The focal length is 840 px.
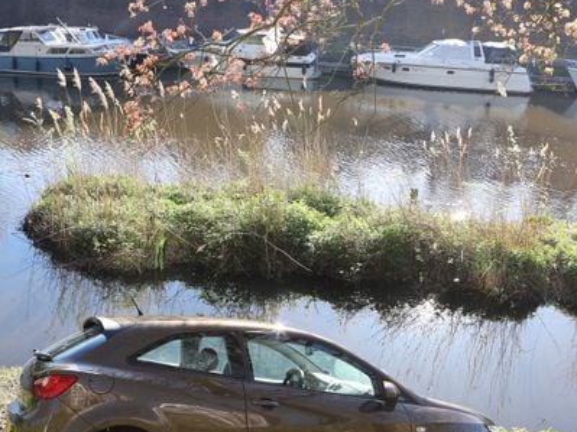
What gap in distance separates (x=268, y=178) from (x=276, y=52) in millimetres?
8217

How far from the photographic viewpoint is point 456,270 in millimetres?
14090

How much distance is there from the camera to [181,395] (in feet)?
17.5

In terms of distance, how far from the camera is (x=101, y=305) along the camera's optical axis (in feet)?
41.1

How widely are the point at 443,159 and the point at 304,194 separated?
357 inches

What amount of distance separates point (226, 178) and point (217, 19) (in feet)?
95.6

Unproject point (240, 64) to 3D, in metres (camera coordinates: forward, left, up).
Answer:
(8.58, 0.49, 1.55)

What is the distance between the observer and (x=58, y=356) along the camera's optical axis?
5.38 meters

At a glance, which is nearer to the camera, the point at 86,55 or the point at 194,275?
the point at 194,275

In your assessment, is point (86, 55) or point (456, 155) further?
point (86, 55)

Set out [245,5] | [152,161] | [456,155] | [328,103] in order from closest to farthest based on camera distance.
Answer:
[152,161] < [456,155] < [328,103] < [245,5]

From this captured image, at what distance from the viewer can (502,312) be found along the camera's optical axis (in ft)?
44.0

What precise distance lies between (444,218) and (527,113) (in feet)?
64.8

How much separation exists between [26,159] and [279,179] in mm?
8555

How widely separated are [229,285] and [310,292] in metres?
1.34

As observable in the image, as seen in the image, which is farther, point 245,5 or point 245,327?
point 245,5

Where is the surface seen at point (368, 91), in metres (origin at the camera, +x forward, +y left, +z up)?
(36.34, -3.38, 5.31)

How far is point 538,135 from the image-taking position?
28.7 meters

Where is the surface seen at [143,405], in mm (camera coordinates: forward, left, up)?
(5230, 919, -1204)

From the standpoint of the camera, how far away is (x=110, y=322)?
5523 millimetres

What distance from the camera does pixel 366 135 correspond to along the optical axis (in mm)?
26681

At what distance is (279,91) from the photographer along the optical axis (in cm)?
3467

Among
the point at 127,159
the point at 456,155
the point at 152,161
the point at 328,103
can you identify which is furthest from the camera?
the point at 328,103
